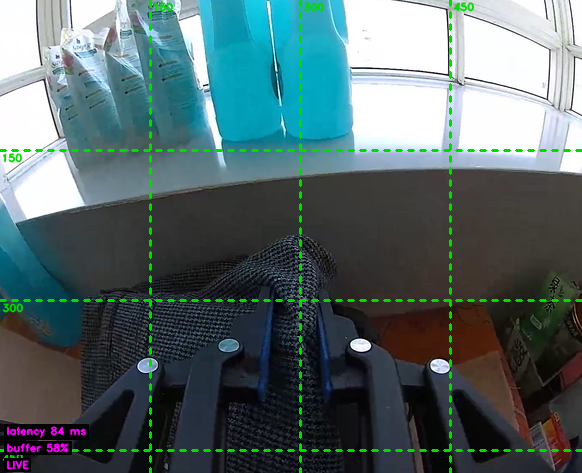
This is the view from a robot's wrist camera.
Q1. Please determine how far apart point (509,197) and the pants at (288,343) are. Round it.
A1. 19 centimeters

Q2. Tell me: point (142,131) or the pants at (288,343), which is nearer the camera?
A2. The pants at (288,343)

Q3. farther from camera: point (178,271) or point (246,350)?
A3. Point (178,271)

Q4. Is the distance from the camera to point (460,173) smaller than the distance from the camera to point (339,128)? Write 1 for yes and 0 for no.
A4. 1

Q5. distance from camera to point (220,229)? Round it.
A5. 17 centimeters

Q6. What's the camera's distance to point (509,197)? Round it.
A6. 15 centimeters

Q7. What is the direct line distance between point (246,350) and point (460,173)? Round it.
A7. 16 centimeters

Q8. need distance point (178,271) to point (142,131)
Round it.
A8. 21 centimeters

